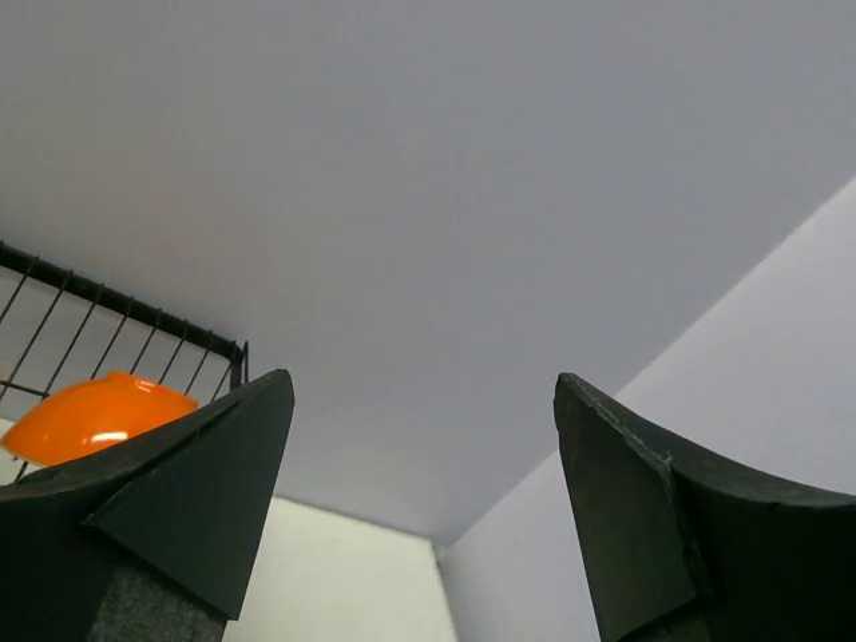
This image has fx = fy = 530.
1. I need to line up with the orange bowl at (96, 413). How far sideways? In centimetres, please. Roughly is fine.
18 centimetres left.
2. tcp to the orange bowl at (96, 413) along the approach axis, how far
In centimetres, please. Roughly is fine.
Approximately 6 centimetres.
